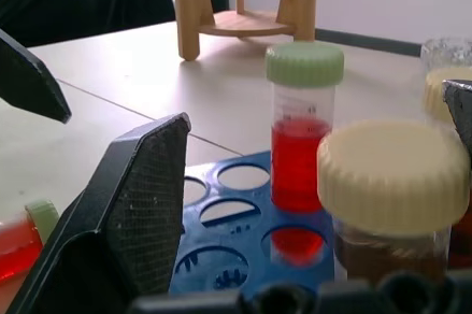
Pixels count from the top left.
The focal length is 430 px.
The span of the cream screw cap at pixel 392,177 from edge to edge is 0.030 meters.
